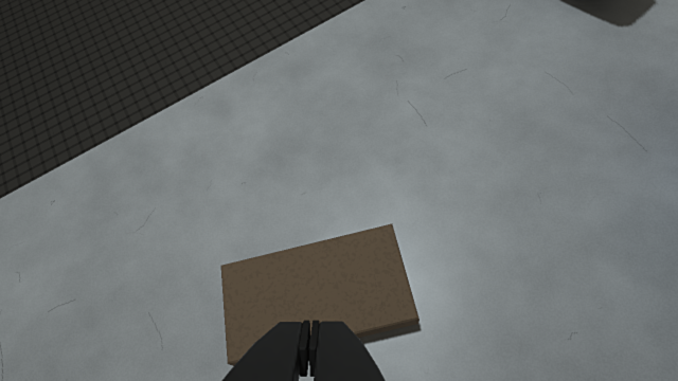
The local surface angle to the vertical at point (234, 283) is 90 deg.
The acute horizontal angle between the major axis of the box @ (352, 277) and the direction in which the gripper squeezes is 11 deg.
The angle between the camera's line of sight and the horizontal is 61 deg.
